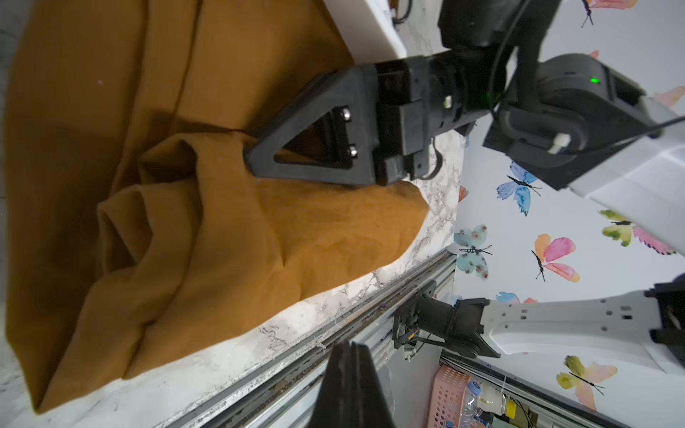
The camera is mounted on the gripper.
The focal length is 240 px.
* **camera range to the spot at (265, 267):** 13.0 cm.
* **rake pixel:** Not in the image.
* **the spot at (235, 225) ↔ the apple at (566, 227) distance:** Apple not visible.
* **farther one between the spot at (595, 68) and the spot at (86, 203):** The spot at (595, 68).
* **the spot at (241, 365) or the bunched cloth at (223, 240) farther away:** The spot at (241, 365).
